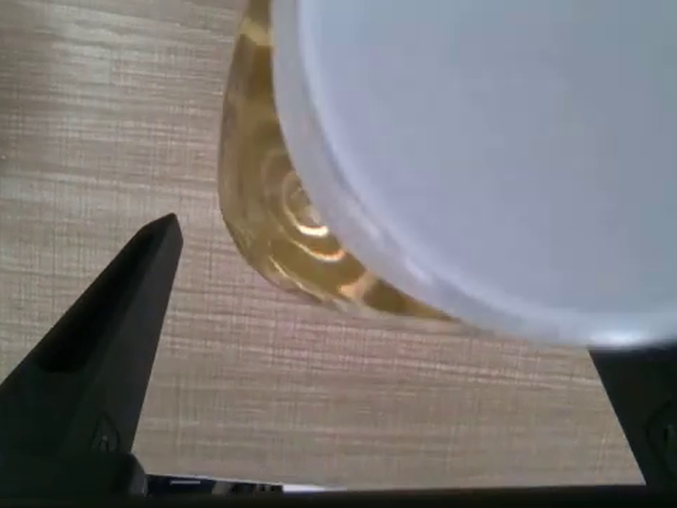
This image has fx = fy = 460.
Looking through the camera, the point at (144, 164) is about 200 millimetres away.
The point at (59, 268) lies at roughly 203 millimetres from the camera.
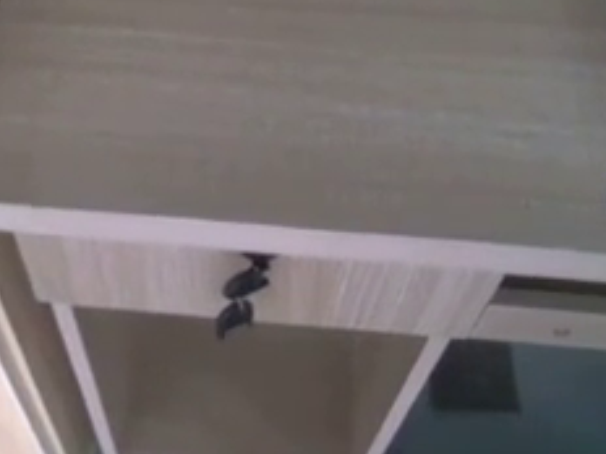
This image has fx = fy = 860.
Looking through the camera, the point at (160, 337) is about 1059 millimetres away.
The point at (434, 317) lies at roughly 575 millimetres from the camera.
